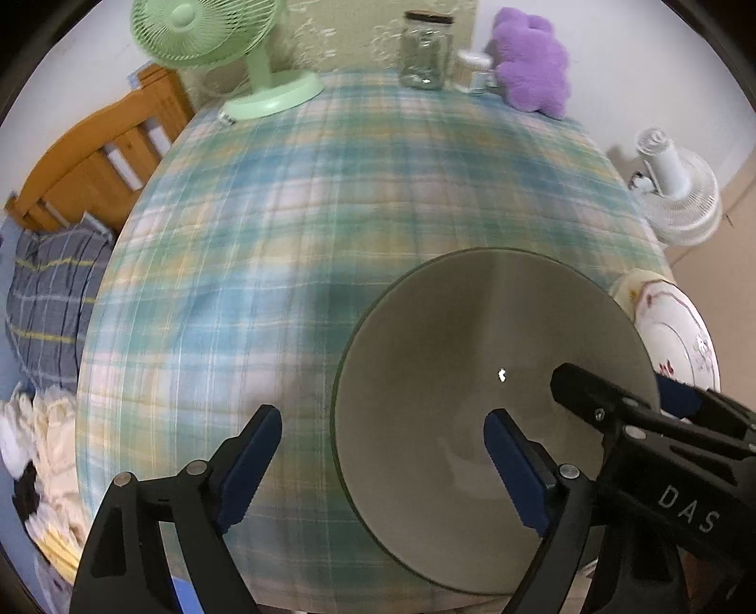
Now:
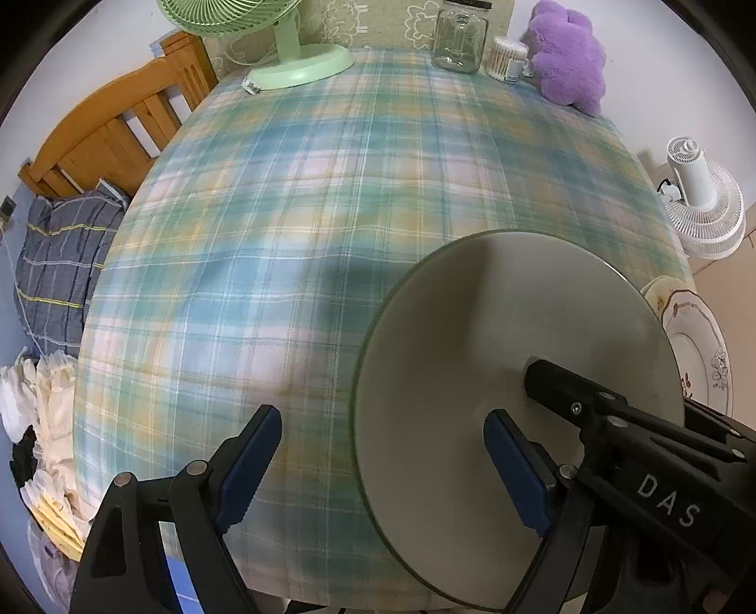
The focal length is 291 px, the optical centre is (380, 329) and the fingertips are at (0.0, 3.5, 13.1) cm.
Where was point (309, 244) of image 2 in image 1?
[290, 273]
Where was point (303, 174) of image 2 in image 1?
[281, 205]
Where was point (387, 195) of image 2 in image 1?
[362, 220]
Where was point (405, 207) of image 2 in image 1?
[379, 230]
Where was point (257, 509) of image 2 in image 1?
[260, 526]
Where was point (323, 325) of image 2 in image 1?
[309, 348]
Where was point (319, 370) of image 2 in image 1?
[308, 391]
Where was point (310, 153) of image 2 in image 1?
[286, 183]
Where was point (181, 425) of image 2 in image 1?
[182, 452]
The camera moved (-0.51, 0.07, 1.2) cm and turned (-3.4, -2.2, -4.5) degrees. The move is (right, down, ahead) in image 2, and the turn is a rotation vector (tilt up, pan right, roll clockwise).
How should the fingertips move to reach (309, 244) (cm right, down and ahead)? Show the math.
In image 1: (290, 273)
Lens distortion: small
With the camera's turn undone = (290, 273) rotated by (3.4, 2.2, 4.5) degrees = (306, 249)
Shift in y = 249 - 244 = 5 px, too small to triangulate
Estimated depth ≈ 20.1 cm
Right of the camera ≈ -5.2 cm
Down from the camera ≈ -6.2 cm
Offset = (right, down, depth) - fingertips = (-5.2, -6.2, 20.1) - (0.0, 3.5, 13.1) = (-5.2, -9.7, 7.0) cm
Is that point where the fingertips would close? no
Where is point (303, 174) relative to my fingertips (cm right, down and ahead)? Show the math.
In image 1: (281, 205)
Lens distortion: too large to triangulate
Estimated depth ≈ 22.4 cm
Right of the camera ≈ -6.9 cm
Down from the camera ≈ -13.6 cm
Offset = (right, down, depth) - fingertips = (-6.9, -13.6, 22.4) - (0.0, 3.5, 13.1) = (-6.9, -17.1, 9.3) cm
Is that point where the fingertips would close? no
